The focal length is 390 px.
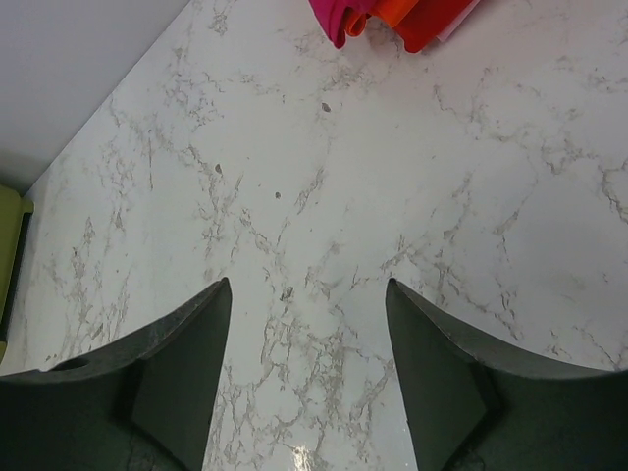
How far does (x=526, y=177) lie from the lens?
20.1 centimetres

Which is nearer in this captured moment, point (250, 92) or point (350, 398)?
point (350, 398)

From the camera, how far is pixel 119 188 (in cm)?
50.5

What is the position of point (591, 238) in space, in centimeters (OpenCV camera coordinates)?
(13.0, 0.1, 17.7)

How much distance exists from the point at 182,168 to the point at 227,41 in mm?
156

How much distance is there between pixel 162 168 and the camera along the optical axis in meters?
0.447

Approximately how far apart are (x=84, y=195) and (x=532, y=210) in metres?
0.591

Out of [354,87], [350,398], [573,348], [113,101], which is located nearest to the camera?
[573,348]

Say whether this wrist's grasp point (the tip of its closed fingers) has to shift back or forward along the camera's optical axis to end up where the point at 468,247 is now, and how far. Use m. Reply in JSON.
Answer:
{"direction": "forward", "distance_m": 0.061}

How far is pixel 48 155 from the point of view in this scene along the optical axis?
27.79 inches

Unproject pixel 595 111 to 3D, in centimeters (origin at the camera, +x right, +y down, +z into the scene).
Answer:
(14.2, -6.3, 19.0)

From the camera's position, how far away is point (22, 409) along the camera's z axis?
47 millimetres

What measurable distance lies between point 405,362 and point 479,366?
0.053 meters

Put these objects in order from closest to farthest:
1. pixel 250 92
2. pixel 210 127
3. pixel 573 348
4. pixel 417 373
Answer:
pixel 417 373, pixel 573 348, pixel 250 92, pixel 210 127

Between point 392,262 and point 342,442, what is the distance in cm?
11.0

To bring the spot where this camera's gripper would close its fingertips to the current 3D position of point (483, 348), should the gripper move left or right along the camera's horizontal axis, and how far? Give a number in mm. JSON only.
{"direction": "right", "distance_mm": 39}

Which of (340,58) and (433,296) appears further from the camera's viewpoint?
(340,58)

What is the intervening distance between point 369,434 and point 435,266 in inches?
4.01

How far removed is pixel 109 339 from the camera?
41.5 cm

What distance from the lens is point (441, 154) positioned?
23.5cm

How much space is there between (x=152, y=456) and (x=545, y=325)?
0.174 metres

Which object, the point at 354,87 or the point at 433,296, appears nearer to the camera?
the point at 433,296

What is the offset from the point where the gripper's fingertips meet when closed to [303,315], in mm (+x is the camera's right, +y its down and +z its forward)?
(-4, 34, 116)

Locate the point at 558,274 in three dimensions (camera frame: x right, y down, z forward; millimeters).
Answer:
(117, 18, 181)

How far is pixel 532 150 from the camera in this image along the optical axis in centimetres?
20.3

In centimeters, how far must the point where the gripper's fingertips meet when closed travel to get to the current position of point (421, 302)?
4.7

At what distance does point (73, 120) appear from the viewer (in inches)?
25.80
